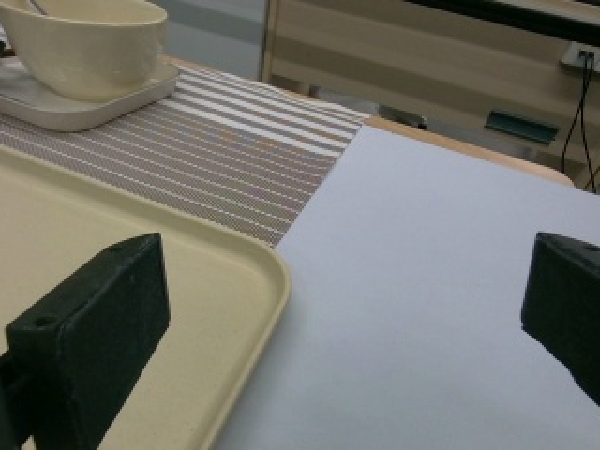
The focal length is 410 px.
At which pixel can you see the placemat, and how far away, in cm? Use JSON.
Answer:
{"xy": [242, 160], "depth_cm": 29.8}

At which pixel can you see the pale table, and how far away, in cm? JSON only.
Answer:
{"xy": [437, 244], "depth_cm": 25.3}

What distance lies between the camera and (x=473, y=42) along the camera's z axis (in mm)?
1207

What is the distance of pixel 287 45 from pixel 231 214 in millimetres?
1327

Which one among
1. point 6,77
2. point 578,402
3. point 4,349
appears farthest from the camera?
point 6,77

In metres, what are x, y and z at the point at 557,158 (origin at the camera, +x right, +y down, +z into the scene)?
(0.840, -0.217, 1.298)

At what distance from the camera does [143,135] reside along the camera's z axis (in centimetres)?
30.4

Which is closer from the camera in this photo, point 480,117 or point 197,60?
point 480,117

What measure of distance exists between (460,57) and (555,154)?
44.4 centimetres

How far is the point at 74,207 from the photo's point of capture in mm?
221

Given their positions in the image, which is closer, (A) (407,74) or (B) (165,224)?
(B) (165,224)

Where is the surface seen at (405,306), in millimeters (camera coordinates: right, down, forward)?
(53, 41, 204)

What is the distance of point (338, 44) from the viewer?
135.4 centimetres

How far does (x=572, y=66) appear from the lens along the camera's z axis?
114.9 cm

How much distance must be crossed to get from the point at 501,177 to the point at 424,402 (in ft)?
0.840

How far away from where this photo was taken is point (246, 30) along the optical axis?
4.632ft

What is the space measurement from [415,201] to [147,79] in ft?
0.798

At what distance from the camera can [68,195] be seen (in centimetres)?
22.5

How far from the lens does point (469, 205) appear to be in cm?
30.1
